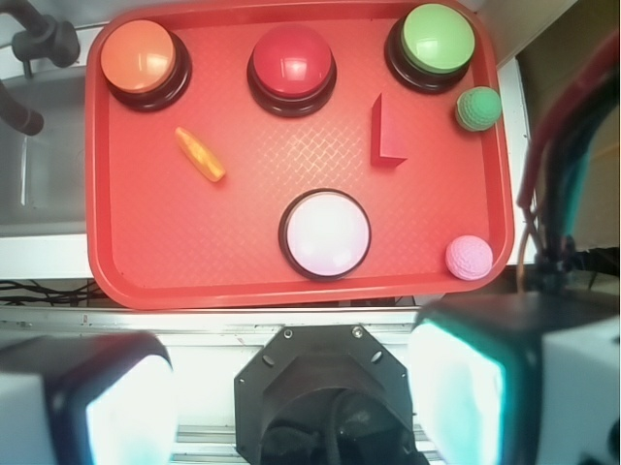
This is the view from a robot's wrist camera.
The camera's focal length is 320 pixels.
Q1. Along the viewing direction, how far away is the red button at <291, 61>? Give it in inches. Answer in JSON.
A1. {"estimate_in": 11.4}

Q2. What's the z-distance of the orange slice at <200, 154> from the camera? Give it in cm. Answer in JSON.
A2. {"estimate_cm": 30.2}

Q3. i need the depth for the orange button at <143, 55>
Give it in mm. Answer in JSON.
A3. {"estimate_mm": 293}

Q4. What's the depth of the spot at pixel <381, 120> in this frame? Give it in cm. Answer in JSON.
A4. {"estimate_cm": 30.5}

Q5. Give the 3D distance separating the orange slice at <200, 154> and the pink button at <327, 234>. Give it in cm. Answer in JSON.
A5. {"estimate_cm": 14.2}

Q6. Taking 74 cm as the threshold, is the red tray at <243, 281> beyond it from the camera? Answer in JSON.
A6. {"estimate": false}

